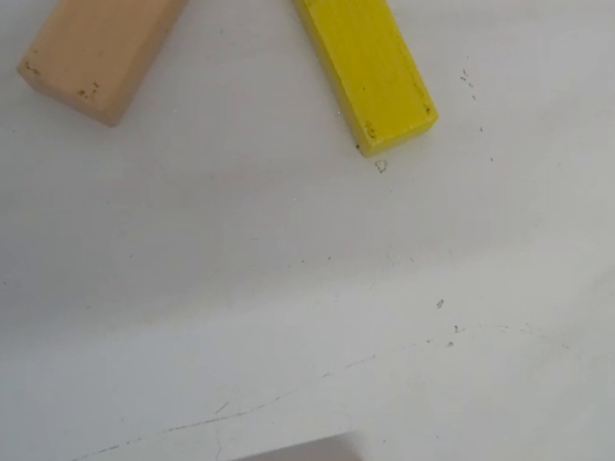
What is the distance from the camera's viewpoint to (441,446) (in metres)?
0.21

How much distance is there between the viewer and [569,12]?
0.24 meters

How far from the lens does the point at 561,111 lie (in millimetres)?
233

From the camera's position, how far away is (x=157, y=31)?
0.22 m

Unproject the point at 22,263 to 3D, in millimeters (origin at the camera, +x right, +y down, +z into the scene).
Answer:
(-86, 9, 214)

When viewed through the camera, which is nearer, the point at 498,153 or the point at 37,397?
the point at 37,397

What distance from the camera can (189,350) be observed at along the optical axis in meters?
0.21

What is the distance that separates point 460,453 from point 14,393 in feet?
0.47

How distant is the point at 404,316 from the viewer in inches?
8.56

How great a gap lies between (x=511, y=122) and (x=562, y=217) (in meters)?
0.04

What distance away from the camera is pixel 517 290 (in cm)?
22.1

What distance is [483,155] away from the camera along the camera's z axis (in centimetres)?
22.8

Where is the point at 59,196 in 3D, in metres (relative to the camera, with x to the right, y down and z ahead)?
(-0.077, -0.011, 0.218)

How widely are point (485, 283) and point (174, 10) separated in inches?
5.59

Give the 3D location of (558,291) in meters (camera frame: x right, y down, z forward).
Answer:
(0.097, 0.022, 0.222)

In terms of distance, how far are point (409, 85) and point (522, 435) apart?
12.5 cm

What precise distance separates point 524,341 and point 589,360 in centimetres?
2.8

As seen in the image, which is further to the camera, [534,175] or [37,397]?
[534,175]

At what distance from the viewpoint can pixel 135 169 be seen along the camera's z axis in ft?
0.72

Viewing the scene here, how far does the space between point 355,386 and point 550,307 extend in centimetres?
7.8
